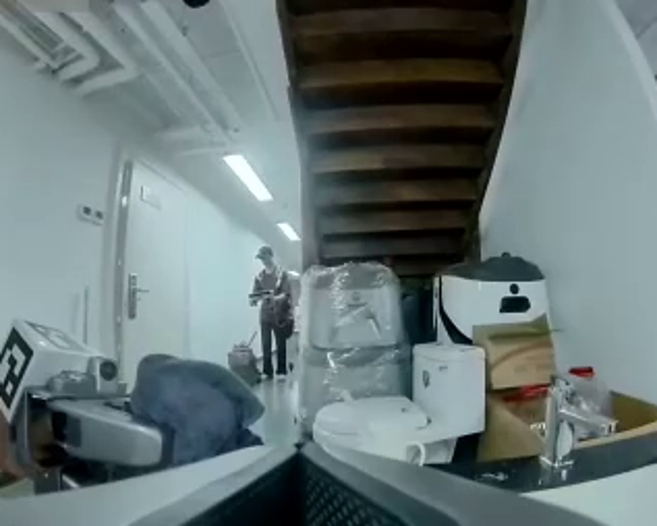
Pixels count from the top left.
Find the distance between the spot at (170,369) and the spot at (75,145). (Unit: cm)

216

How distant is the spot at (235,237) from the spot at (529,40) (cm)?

358

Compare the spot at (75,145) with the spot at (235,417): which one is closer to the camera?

spot at (235,417)

